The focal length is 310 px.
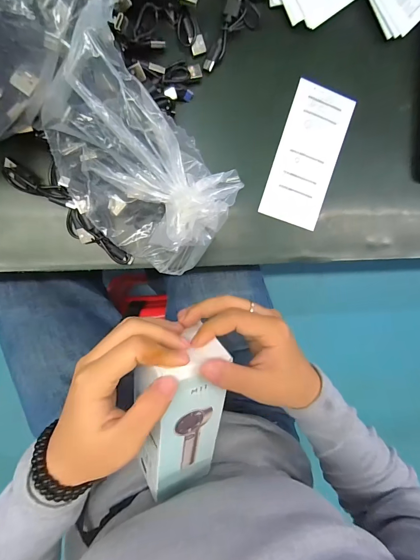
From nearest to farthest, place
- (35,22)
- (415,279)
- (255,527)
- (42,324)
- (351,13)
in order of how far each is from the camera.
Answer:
(35,22), (255,527), (351,13), (42,324), (415,279)

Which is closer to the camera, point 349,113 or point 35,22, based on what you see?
point 35,22

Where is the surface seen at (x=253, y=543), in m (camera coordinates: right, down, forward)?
(0.028, 0.167, 0.198)

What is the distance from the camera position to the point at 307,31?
0.855ft

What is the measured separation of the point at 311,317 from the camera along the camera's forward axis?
7.316 feet

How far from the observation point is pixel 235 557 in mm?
193

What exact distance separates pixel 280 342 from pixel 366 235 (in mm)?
141

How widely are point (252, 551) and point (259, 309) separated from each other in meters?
0.16

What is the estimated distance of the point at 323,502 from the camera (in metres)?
0.26

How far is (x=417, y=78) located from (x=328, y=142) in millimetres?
101

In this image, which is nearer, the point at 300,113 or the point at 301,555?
the point at 301,555

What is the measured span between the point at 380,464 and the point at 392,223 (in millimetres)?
236

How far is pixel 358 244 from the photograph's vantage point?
0.977ft

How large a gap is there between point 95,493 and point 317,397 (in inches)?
10.48

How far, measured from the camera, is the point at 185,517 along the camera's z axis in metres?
0.23

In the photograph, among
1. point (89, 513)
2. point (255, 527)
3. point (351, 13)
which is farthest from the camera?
point (89, 513)

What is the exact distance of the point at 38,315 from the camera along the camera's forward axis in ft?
1.50

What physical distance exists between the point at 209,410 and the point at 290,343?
0.289ft

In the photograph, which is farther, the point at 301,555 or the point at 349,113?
the point at 349,113

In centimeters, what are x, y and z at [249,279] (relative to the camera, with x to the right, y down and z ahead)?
(5.6, 0.0, 44.4)

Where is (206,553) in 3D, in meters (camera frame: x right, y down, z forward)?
(-0.002, 0.174, 0.199)

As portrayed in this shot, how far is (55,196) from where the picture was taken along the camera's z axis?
239 mm

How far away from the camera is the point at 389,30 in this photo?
0.879 ft
